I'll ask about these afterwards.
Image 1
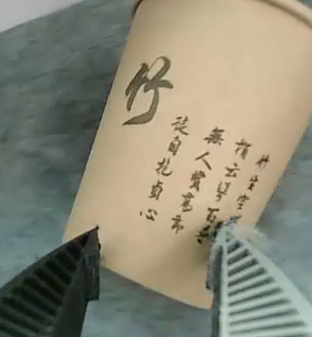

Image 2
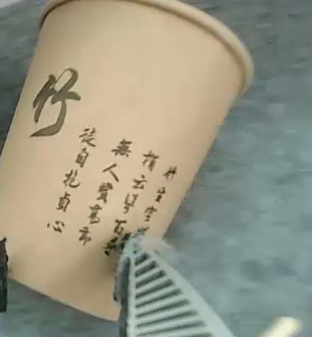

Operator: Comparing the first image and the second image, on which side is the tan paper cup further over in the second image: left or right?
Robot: left
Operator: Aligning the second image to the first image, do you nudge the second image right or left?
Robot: right
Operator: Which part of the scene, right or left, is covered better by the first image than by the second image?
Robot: left
